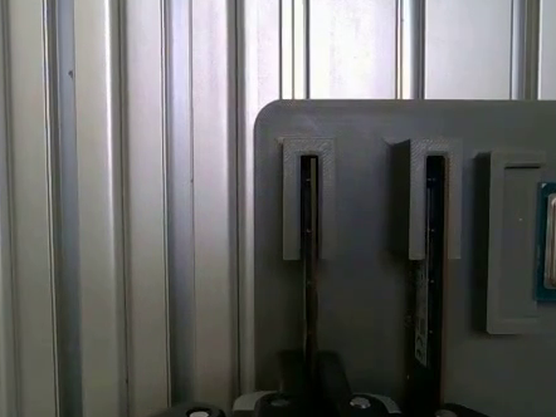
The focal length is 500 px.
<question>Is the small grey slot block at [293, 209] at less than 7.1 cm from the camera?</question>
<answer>Nope</answer>
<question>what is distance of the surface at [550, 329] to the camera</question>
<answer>16.6 cm</answer>
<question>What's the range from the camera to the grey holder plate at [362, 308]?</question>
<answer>16.6 cm</answer>
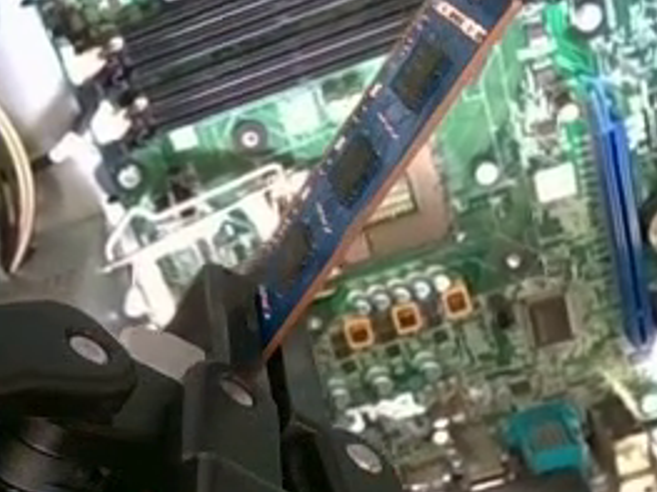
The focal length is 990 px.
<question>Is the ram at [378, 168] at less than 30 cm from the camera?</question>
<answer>Yep</answer>
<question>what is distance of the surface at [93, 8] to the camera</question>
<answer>31.6 cm</answer>
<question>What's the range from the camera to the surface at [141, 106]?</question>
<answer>32.5 cm</answer>
